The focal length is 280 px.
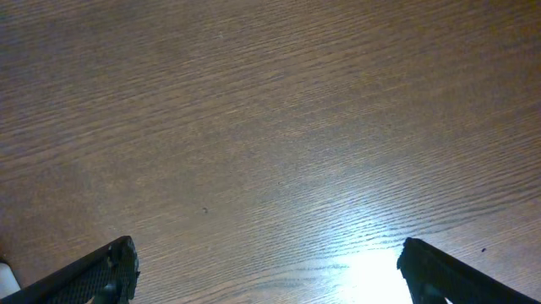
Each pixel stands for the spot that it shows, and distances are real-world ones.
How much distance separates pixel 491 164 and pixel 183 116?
29.1cm

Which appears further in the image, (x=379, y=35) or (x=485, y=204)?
(x=485, y=204)

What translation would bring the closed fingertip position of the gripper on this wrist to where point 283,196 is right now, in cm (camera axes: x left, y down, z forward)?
(-1.4, 0.5, 14.7)

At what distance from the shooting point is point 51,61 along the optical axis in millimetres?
207

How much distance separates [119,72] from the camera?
214 mm

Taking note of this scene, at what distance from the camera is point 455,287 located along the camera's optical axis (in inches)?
2.69

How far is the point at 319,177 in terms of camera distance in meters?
0.244

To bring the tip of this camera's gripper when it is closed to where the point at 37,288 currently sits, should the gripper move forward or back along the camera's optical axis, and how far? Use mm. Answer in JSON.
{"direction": "back", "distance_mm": 35}

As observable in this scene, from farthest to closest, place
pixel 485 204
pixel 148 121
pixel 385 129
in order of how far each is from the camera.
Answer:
pixel 485 204
pixel 385 129
pixel 148 121

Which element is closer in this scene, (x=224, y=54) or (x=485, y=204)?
(x=224, y=54)

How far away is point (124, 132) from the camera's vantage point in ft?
0.720

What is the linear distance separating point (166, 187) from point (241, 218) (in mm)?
68

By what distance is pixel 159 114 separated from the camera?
221 mm

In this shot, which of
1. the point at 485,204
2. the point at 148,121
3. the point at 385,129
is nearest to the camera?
the point at 148,121

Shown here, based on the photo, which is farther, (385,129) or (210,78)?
(385,129)

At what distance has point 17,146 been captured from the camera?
212 mm

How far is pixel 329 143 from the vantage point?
24.1 centimetres

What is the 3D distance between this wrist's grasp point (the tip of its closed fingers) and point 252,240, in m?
0.156

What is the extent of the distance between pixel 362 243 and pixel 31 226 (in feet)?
0.930

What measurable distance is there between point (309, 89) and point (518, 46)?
0.661 feet

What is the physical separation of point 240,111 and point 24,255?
213 mm

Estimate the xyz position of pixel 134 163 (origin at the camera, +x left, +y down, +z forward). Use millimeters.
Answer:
(109, 10, 224)

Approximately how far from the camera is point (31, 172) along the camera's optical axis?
0.706ft

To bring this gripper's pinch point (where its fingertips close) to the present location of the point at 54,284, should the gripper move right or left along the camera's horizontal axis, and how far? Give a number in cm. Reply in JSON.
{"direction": "left", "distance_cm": 4.8}

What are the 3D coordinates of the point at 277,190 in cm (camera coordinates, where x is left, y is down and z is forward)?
(-0.8, 3.5, 24.1)

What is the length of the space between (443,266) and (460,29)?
0.252 m

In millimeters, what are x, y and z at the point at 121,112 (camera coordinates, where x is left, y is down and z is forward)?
(117, -30, 217)
